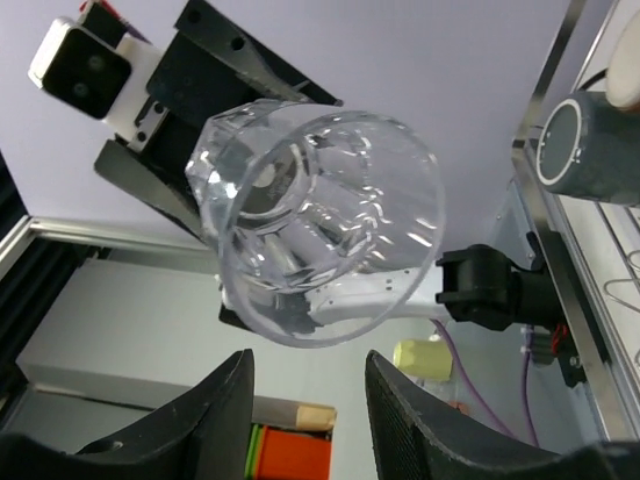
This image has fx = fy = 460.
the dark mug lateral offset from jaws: right: 8.7 in
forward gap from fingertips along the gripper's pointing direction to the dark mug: 8.5 in
